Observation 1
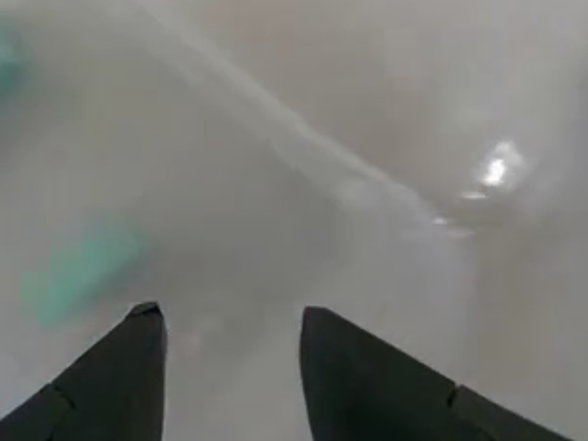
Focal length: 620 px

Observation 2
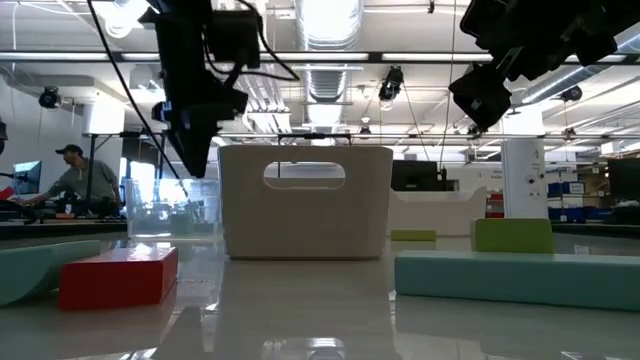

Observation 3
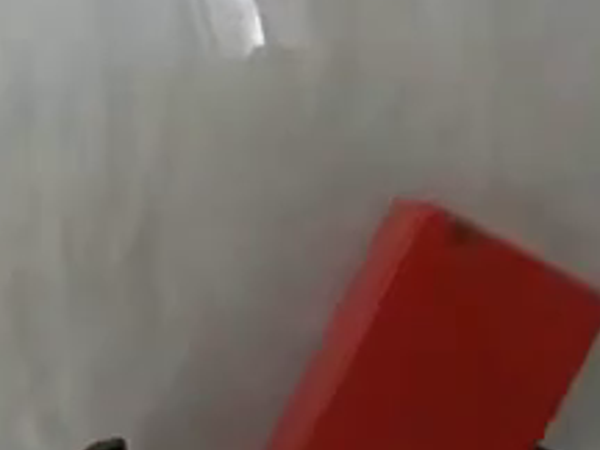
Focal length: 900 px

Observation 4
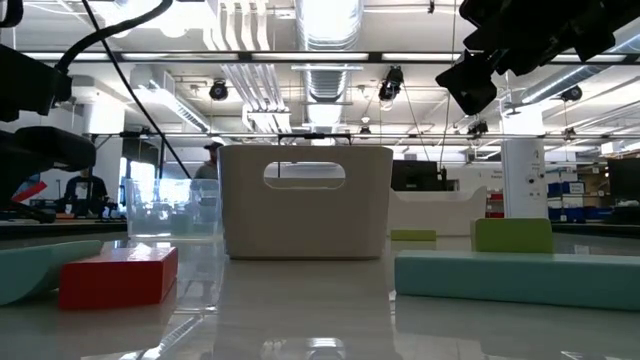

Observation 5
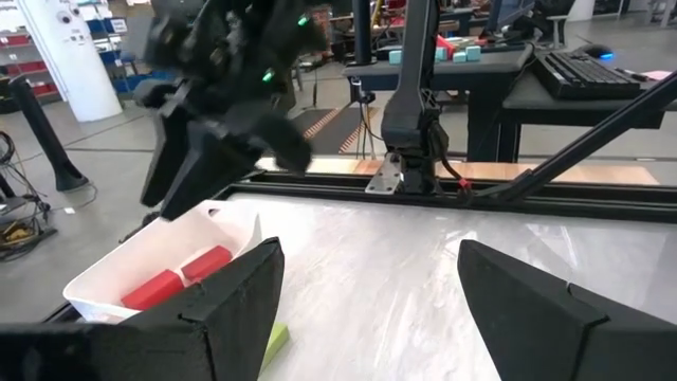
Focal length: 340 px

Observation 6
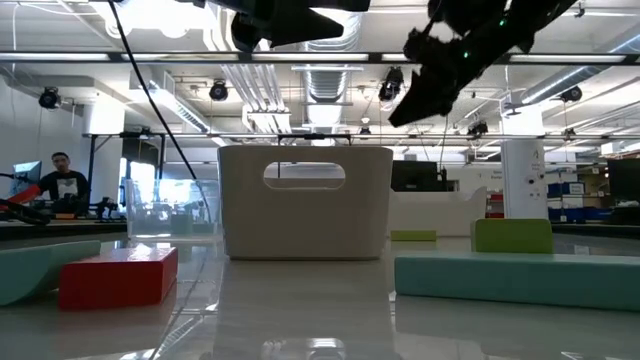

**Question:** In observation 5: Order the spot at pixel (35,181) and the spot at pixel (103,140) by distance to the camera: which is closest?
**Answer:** spot at pixel (35,181)

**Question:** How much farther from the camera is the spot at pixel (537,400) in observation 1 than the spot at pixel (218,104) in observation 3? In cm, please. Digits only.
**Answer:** 9.3

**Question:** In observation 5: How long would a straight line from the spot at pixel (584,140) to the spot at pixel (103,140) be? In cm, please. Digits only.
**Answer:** 520.0

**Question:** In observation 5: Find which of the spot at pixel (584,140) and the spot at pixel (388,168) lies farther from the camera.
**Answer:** spot at pixel (388,168)

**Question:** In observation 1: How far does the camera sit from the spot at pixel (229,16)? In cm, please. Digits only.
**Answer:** 19.6

